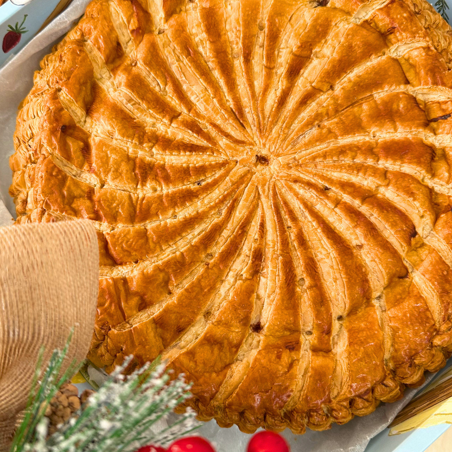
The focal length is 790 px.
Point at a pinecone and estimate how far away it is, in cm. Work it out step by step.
Position in the image: (64, 405)
Edge pixels: (48, 433), (77, 388)
Apparent span = √((77 − 48)² + (433 − 388)²) = 54 px
True span ≈ 2.5 cm
Depth = focal length × true span / apparent span = 790 × 2.5 / 54 = 36.6 cm
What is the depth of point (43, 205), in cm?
45.0
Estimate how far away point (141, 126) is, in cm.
46.4
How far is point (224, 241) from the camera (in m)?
0.46
